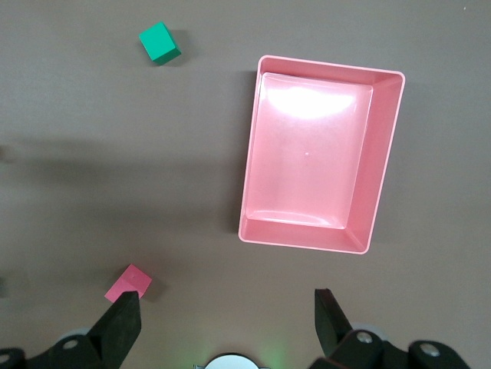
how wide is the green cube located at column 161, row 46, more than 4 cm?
yep
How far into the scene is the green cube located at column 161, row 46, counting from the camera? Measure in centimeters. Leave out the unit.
52.7
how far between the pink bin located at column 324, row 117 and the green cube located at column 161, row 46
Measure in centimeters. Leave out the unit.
33.5
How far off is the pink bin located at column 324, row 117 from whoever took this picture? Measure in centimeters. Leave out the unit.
59.4
